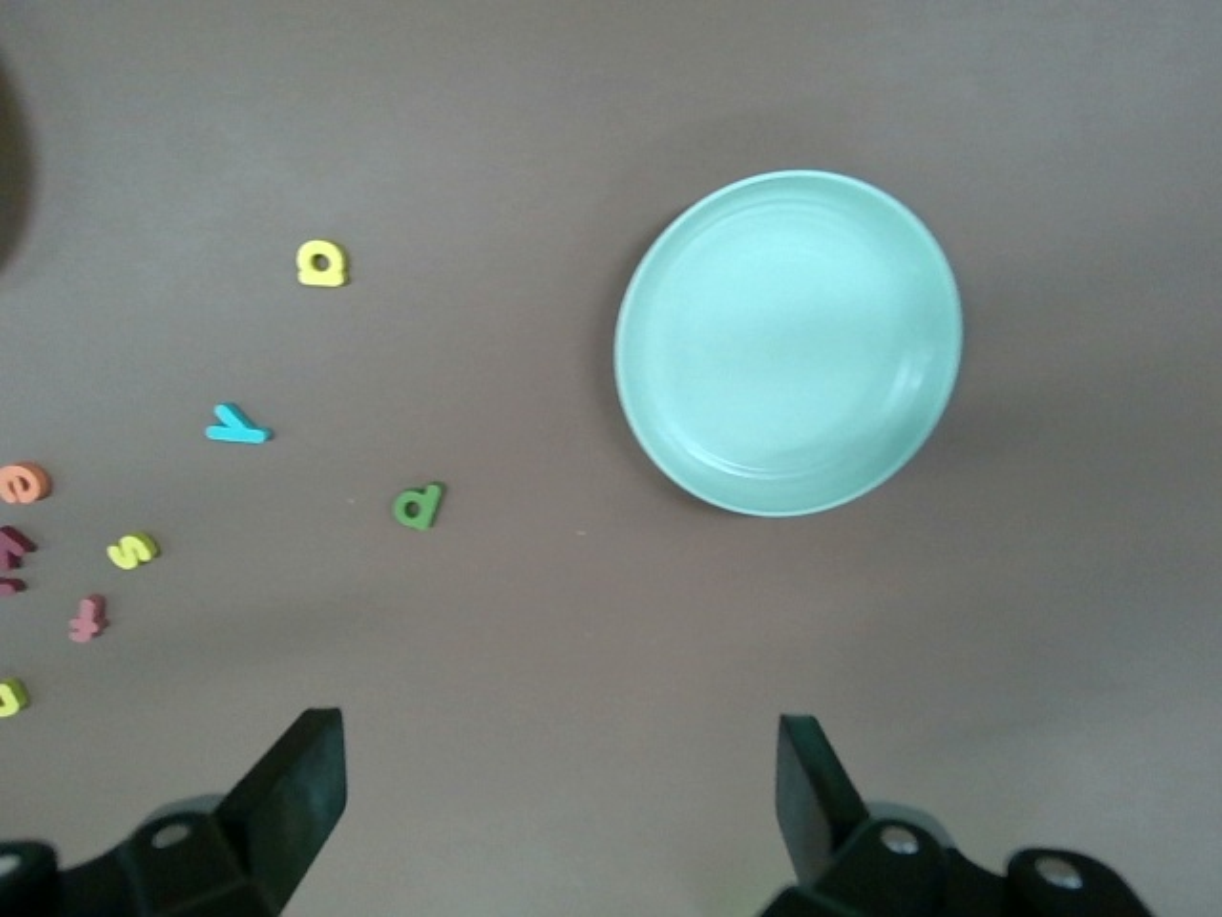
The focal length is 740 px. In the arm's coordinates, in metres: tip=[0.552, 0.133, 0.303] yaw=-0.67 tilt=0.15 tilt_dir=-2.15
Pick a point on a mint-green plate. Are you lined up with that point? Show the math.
Mint-green plate: at (791, 329)
Where the gripper would land: (586, 429)
Gap right in the image ≈ 0.124 m
Gap up in the image ≈ 0.061 m
Image right, in the arm's axes = (cos(yaw), sin(yaw)) = (cos(-0.67), sin(-0.67)) = (0.784, -0.621)
Image up, in the arm's axes = (-sin(yaw), cos(yaw)) = (0.621, 0.784)
Move = gap right × image right + gap up × image up = 0.124 × (0.784, -0.621) + 0.061 × (0.621, 0.784) = (0.135, -0.029) m
Target = tip + move = (0.552, 0.133) + (0.135, -0.029) = (0.687, 0.104) m
Distance to move = √(0.135² + (-0.029)²) = 0.138 m
Lined up (within 0.02 m)? 0.138 ≥ 0.02, so no
